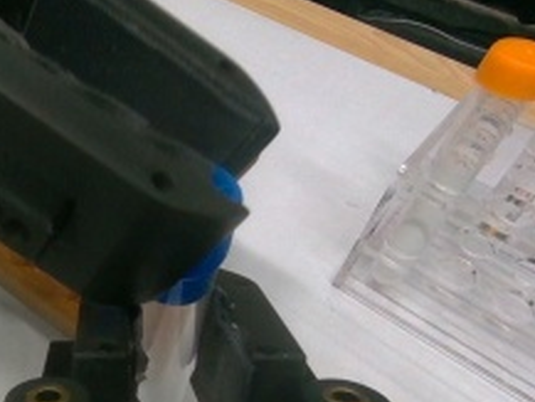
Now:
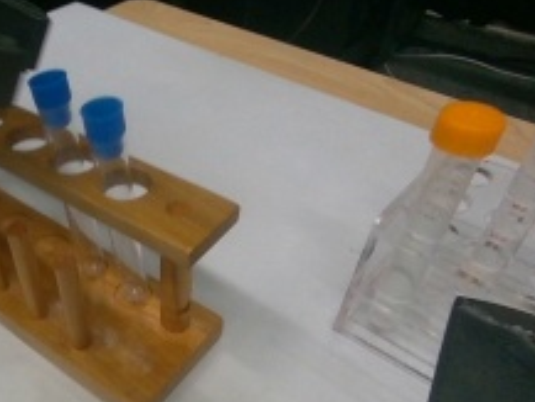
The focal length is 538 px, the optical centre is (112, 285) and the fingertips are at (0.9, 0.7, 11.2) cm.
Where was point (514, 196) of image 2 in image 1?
out of view
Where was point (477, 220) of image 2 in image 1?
[488, 177]
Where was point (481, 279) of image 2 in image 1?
[505, 233]
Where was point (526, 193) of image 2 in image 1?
out of view
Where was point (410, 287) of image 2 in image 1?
[422, 241]
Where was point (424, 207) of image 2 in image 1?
[450, 156]
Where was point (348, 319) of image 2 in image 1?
[349, 274]
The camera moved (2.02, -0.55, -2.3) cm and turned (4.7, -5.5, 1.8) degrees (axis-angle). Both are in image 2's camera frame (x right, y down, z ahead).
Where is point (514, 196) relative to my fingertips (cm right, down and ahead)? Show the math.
Match in image 1: out of view, so can't triangulate
Estimated depth ≈ 22.7 cm
Right of the camera = (x - centre x) · depth / focal length = (514 - 112) · 22.7 / 538 = 17.0 cm
Down from the camera = (y - centre y) · depth / focal length = (196 - 285) · 22.7 / 538 = -3.8 cm
Offset = (right, down, depth) - fingertips = (17.0, -3.8, 22.7) - (0.9, 0.7, 11.2) = (16.1, -4.5, 11.5) cm
Between the fingers? no
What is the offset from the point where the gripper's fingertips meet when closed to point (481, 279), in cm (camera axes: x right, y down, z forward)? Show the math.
Match in image 1: (505, 233)
Lens distortion: small
Corrected for the turn = (505, 233) rotated by (-4.7, 5.5, -1.8) degrees = (586, 261)
Shift in x = 586 - 481 = 105 px
Pixels from centre = 586 - 112 = 474 px
Depth = (focal length · move right - pixels from centre · move ahead) / shift = (538 · 2.02 - 474 · (-2.3)) / 105 = (1086.76 - (-1090.2)) / 105 = 2176.96 / 105 = 20.7 cm
Right of the camera = (x - centre x) · depth / focal length = (481 - 112) · 20.7 / 538 = 14.2 cm
Down from the camera = (y - centre y) · depth / focal length = (279 - 285) · 20.7 / 538 = -0.2 cm
Offset = (right, down, depth) - fingertips = (14.2, -0.2, 20.7) - (0.9, 0.7, 11.2) = (13.3, -0.9, 9.5) cm
Between the fingers? no
